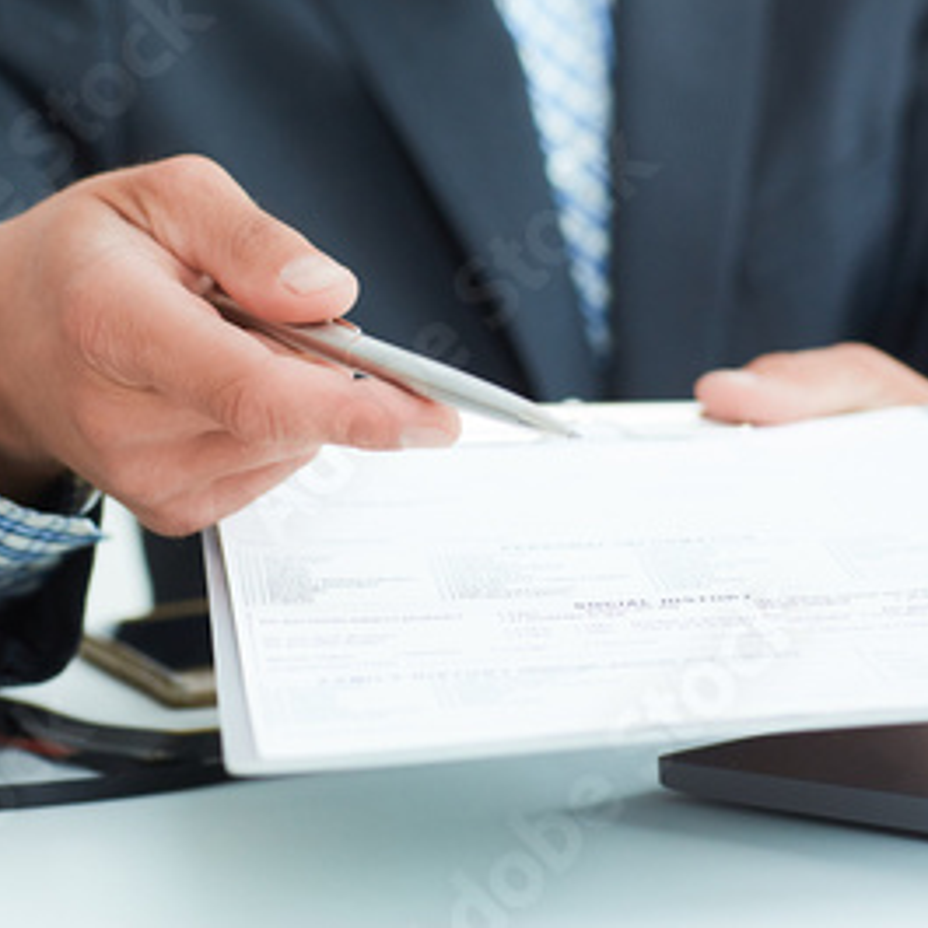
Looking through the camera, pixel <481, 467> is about 32.1 inches away.
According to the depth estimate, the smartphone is 37.5 inches from the camera.
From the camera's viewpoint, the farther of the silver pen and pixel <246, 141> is pixel <246, 141>.
